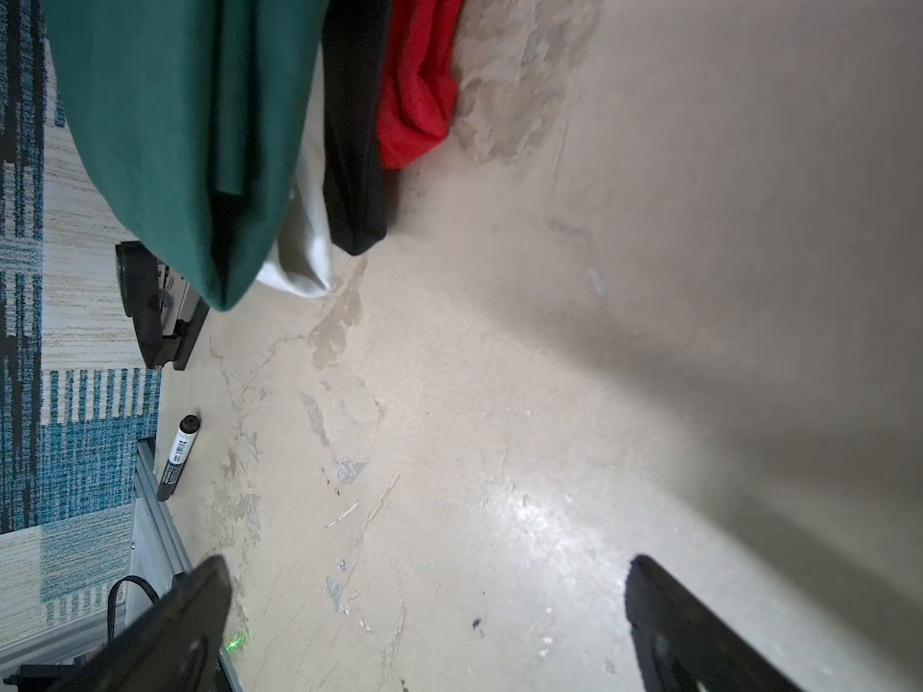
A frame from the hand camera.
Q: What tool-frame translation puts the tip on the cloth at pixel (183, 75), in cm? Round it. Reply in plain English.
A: The fingertips need to go 7cm to the left, 10cm up and 7cm forward.
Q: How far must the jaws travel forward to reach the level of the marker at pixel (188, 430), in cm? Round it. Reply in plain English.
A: 25cm more.
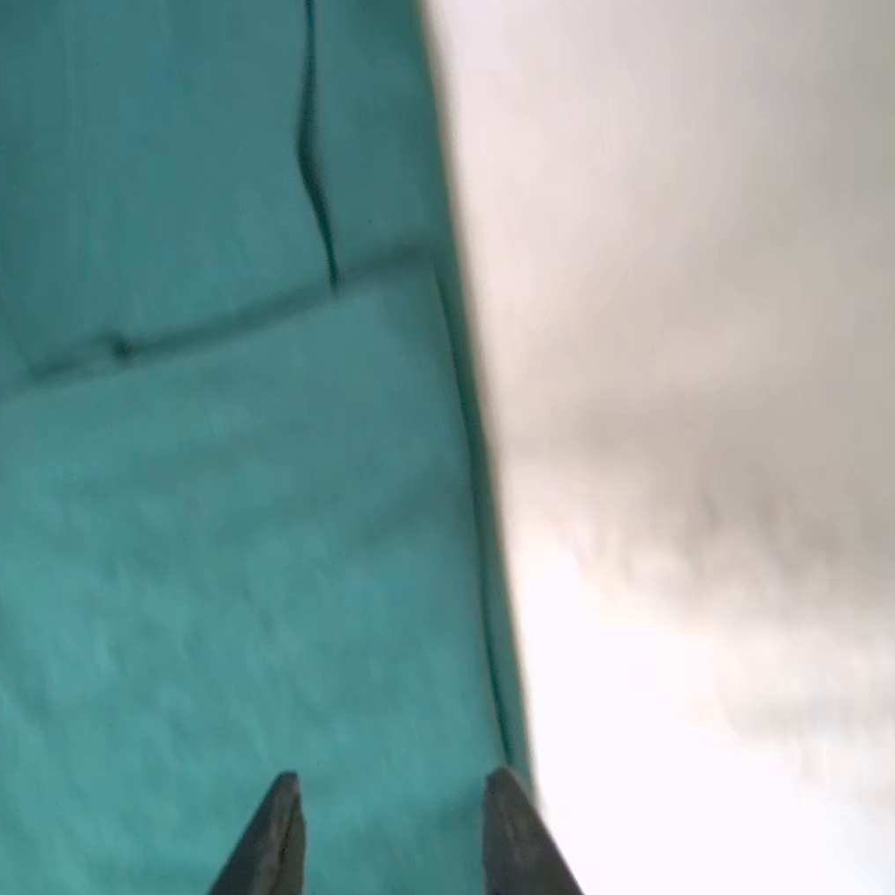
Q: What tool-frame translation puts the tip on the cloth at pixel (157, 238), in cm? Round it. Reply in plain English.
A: The fingertips need to go 7cm to the left, 7cm up and 14cm forward.
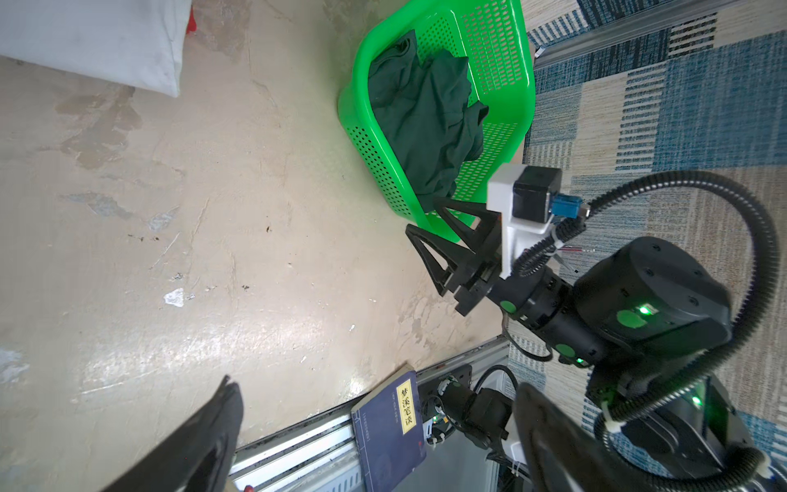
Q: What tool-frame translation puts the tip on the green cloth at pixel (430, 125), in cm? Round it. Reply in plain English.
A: The fingertips need to go 8cm to the right, 4cm up and 39cm forward.
